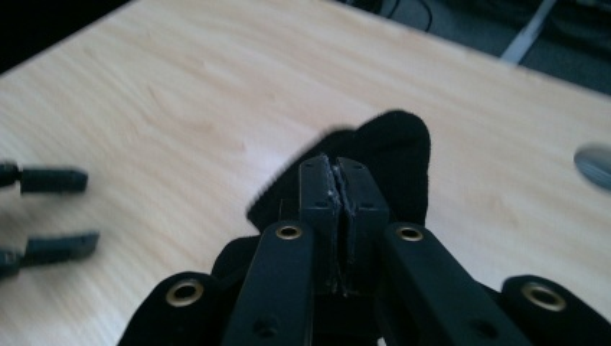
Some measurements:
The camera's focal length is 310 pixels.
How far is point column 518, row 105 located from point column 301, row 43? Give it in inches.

8.9

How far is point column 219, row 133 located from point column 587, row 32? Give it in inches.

65.1

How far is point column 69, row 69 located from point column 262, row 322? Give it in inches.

16.3

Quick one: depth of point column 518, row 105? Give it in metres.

0.288

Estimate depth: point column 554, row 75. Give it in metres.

1.158

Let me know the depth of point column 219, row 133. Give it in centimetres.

28.6

